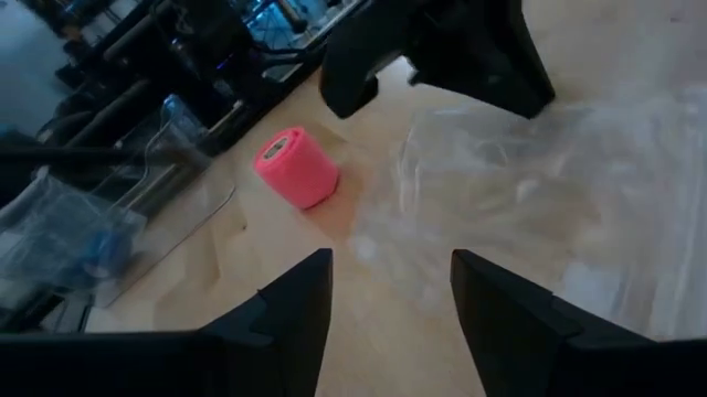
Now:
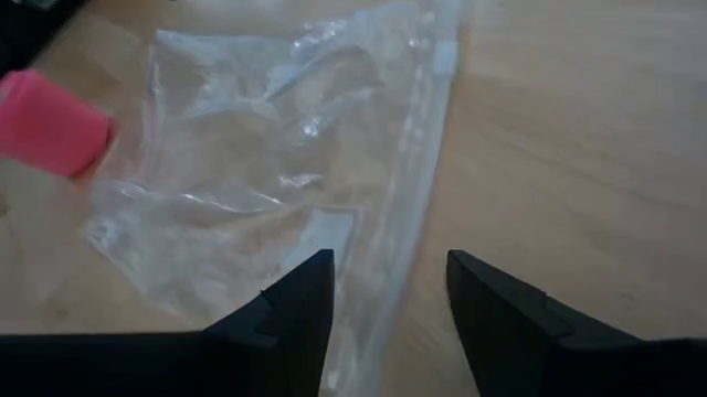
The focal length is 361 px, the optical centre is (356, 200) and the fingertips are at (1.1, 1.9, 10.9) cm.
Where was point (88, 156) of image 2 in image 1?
[323, 195]
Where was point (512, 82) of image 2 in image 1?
out of view
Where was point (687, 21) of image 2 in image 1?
out of view
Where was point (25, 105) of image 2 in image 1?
[298, 152]
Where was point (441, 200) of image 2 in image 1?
out of view
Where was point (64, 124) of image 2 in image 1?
[317, 169]
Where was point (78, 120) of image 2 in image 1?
[326, 167]
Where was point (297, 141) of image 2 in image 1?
[550, 202]
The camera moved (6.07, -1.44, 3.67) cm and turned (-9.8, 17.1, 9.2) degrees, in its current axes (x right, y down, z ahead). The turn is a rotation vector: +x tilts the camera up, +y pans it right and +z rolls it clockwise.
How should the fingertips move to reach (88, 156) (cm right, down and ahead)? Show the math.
Same point in image 1: (323, 195)
Lens distortion: small
Corrected for the turn = (323, 195) rotated by (9.8, -17.1, -9.2) degrees = (201, 145)
Parallax in x = 201 − 88 = 113 px
Pixels from centre = 201 − 356 = -155 px
Depth = (focal length × move right − pixels from centre × move ahead) ÷ parallax = (361 × 6.07 − (-155) × 3.67) ÷ 113 = (2191.27 − (-568.85)) ÷ 113 = 2760.12 ÷ 113 = 24.4 cm
Right of the camera ≈ -18.3 cm
Down from the camera ≈ -3.1 cm
From the fingertips = (right, down, depth) − fingertips = (-18.3, -3.1, 24.4) − (1.1, 1.9, 10.9) = (-19.4, -5.0, 13.5) cm
Between the fingers? no
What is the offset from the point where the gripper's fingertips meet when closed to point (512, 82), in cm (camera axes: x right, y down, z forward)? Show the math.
Same point in image 1: out of view, so can't triangulate
Estimated depth ≈ 14.1 cm
Right of the camera = (x − centre x) × depth ÷ focal length = (512 − 356) × 14.1 ÷ 361 = 6.1 cm
Down from the camera = (y − centre y) × depth ÷ focal length = (82 − 200) × 14.1 ÷ 361 = -4.6 cm
From the fingertips = (right, down, depth) − fingertips = (6.1, -4.6, 14.1) − (1.1, 1.9, 10.9) = (5.0, -6.5, 3.2) cm
Between the fingers? no
